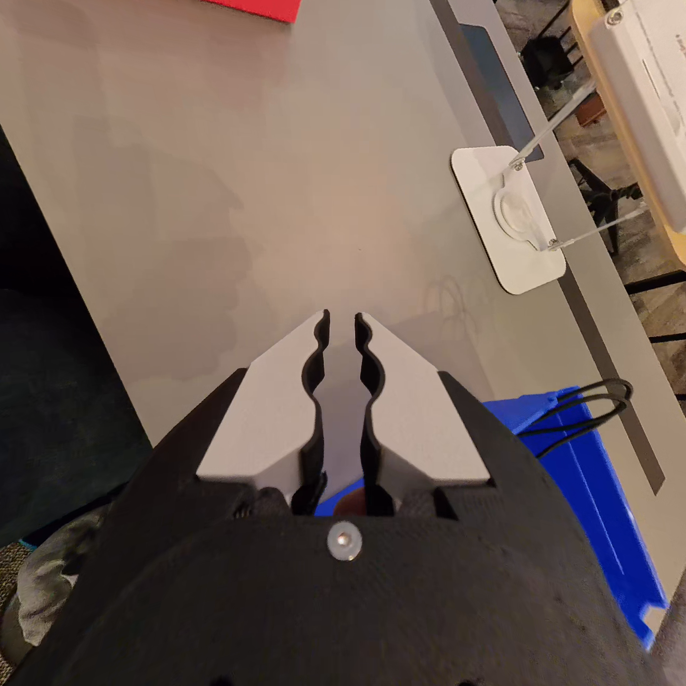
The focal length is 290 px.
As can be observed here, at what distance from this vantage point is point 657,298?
6.868ft

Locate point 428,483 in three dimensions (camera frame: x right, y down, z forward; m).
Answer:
(0.019, 0.031, 0.063)

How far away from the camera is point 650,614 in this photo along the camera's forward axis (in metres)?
0.400

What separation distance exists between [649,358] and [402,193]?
557 millimetres

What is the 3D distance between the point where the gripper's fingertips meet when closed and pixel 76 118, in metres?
0.291

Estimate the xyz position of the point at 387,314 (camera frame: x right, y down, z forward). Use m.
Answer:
(0.050, -0.032, 0.323)

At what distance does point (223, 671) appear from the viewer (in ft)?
0.122

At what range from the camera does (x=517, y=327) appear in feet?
1.319

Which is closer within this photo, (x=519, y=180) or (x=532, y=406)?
(x=532, y=406)

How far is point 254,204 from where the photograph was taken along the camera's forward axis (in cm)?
28.5

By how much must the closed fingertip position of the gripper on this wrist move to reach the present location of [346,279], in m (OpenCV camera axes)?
(0.004, -0.054, 0.158)

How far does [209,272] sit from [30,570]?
572 mm

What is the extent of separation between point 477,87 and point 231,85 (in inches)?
15.99

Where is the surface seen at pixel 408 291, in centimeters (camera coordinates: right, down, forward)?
(7.7, -6.1, 34.0)

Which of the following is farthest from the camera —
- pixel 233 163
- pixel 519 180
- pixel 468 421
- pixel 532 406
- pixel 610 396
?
pixel 519 180

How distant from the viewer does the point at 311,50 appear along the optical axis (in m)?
0.347

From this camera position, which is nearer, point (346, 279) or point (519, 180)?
point (346, 279)

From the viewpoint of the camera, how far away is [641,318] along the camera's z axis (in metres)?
1.939

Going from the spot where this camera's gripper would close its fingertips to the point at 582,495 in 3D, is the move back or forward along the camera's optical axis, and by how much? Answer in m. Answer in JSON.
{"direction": "forward", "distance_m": 0.134}

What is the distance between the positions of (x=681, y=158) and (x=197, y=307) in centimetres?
44.7

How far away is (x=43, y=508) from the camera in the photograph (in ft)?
0.809

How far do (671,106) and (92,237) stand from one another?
51.6cm

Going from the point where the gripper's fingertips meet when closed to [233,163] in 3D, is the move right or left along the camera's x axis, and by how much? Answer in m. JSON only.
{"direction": "left", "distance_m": 0.108}

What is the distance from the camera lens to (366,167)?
348 mm

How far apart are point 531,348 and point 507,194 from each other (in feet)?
0.761

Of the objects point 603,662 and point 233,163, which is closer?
point 603,662

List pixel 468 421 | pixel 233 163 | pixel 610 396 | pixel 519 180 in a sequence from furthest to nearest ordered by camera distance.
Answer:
pixel 519 180, pixel 233 163, pixel 610 396, pixel 468 421
